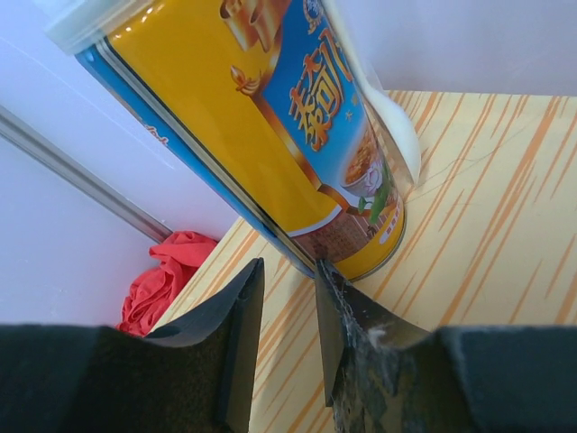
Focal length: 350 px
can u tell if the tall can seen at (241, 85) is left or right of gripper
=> Left.
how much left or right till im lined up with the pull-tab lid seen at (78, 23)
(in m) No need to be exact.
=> Left 0.05 metres.
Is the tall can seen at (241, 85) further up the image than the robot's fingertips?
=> Yes.
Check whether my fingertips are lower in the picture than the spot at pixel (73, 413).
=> No.
